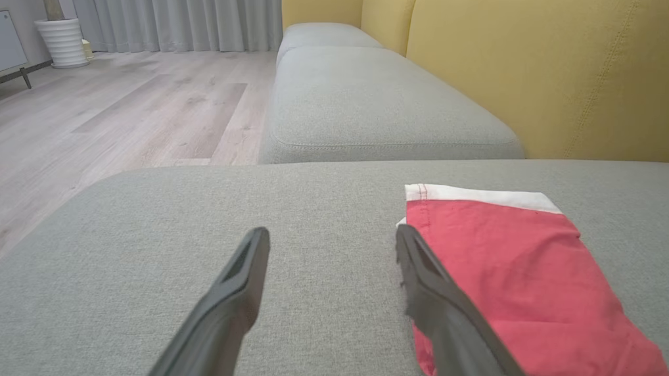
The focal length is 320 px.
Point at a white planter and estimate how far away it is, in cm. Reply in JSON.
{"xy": [60, 31], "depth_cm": 252.8}
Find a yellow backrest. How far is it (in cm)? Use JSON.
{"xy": [585, 43], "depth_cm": 56.6}
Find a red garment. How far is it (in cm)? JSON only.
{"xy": [510, 250], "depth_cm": 23.2}
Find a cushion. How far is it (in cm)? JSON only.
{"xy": [361, 107], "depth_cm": 71.2}
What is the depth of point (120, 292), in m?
0.259
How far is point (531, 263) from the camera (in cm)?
22.7
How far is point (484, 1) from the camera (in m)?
0.884
